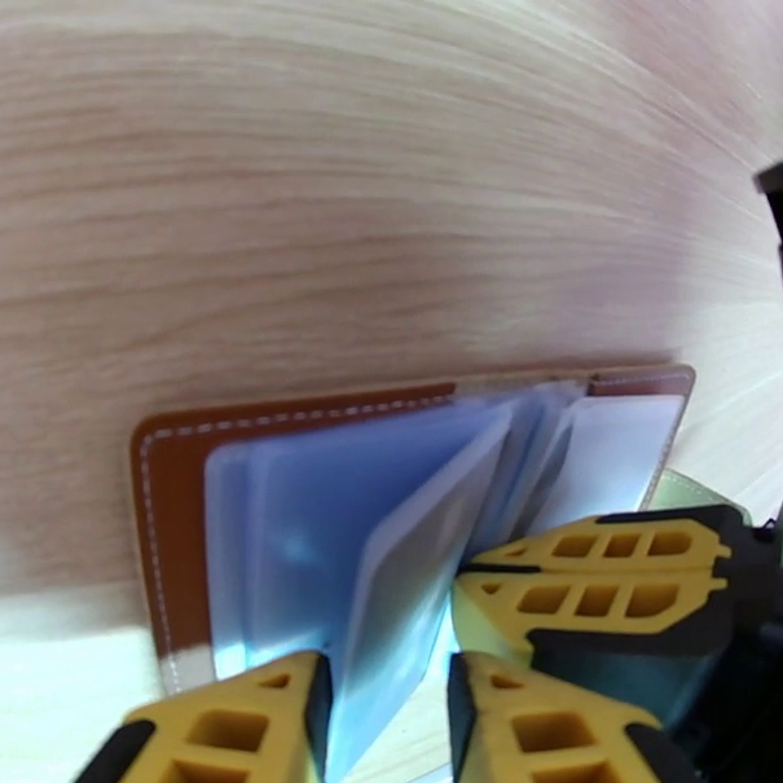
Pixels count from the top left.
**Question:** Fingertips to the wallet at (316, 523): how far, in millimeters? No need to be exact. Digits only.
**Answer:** 31

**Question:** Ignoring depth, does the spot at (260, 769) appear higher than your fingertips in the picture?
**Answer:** no

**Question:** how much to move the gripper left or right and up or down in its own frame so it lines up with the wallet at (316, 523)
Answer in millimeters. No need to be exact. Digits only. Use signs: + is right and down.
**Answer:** -13, -23

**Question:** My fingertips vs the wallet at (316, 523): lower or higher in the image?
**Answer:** lower

